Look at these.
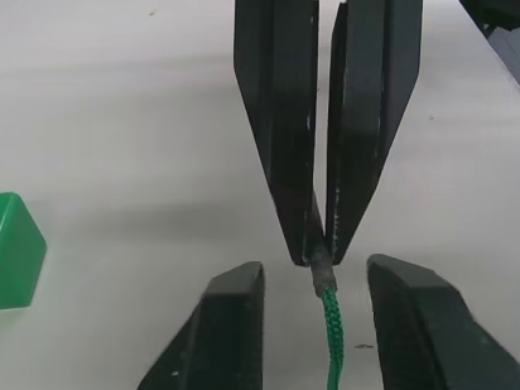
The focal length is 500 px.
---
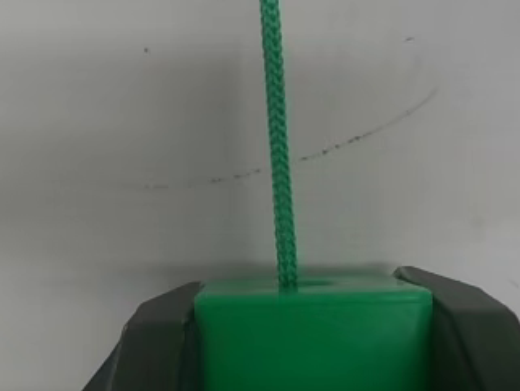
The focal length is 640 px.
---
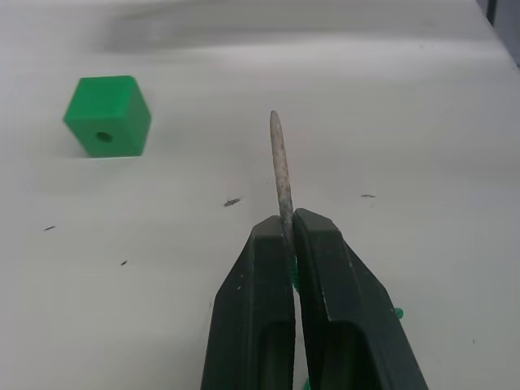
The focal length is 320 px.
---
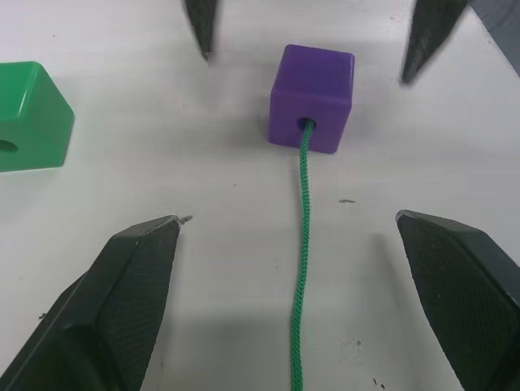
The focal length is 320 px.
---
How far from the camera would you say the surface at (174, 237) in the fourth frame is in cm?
9.8 cm.
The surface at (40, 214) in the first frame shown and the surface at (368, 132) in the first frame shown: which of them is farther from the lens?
The surface at (40, 214) in the first frame shown.
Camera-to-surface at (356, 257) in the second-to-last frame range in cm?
7.2 cm.
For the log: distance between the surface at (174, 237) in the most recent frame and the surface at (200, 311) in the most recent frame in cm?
2.5 cm.
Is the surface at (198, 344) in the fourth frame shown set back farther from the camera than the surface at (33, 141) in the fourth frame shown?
No.
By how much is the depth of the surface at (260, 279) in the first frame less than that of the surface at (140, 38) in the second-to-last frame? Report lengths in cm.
14.1 cm.
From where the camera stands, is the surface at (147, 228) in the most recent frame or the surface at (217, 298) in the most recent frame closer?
The surface at (147, 228) in the most recent frame.
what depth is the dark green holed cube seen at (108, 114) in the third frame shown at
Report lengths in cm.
14.4 cm.
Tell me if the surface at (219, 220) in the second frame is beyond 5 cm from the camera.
Yes.
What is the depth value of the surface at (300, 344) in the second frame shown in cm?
7.5 cm.
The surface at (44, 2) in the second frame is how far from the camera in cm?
10.8 cm.
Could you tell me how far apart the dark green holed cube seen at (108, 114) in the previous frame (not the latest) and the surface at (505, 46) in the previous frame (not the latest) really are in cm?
24.3 cm.
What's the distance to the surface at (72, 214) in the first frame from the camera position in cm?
20.2 cm.
